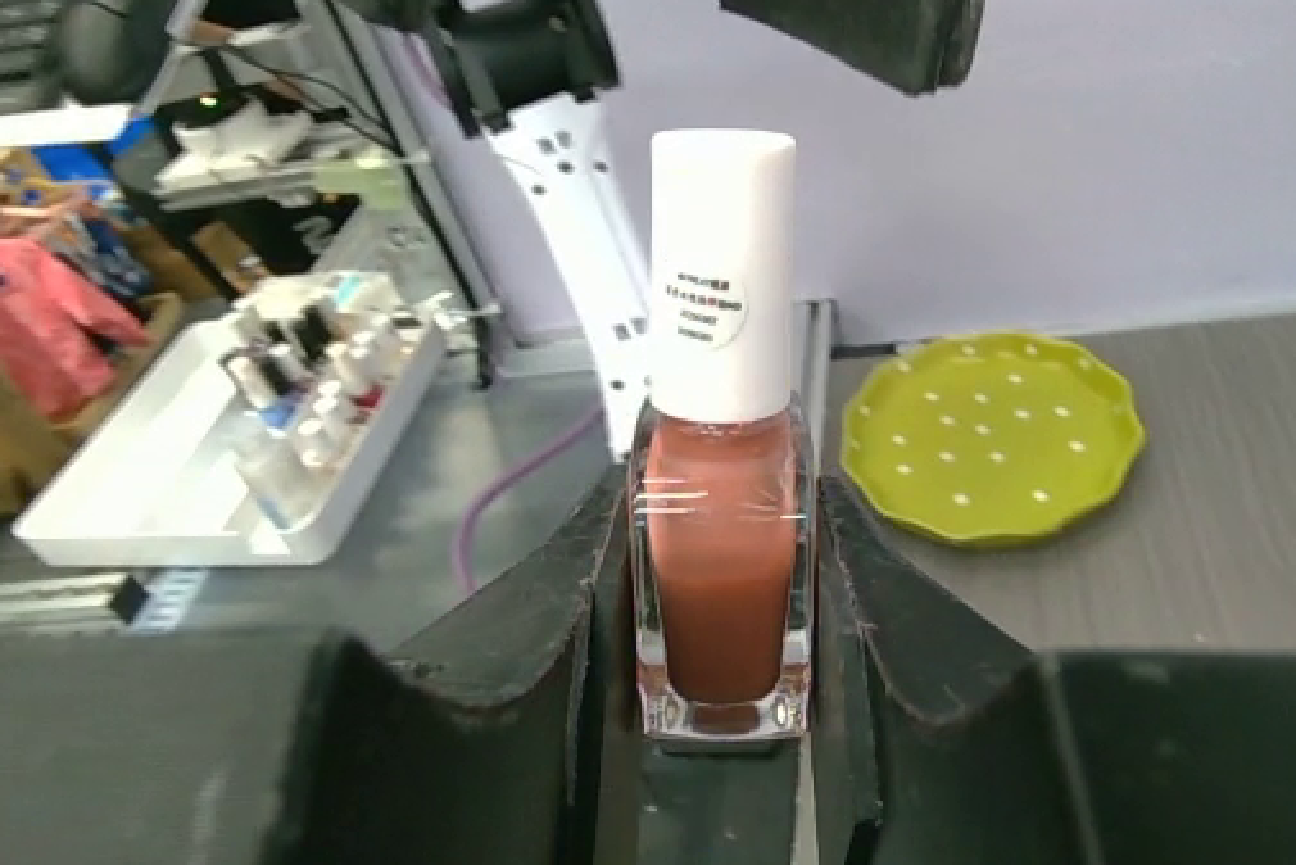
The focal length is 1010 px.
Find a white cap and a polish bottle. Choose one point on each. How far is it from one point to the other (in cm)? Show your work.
White cap: at (724, 183), depth ≈ 9.9 cm
Polish bottle: at (724, 483), depth ≈ 10.6 cm
Difference in the image plane ≈ 3.0 cm
Depth difference = 10.6 − 9.9 = 0.7 cm
Distance = √(difference in the image plane² + depth difference²) = √(3.0² + 0.7²) = 3.1 cm
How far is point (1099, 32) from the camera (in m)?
0.67
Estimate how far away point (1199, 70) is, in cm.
68.2
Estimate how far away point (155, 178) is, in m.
1.37
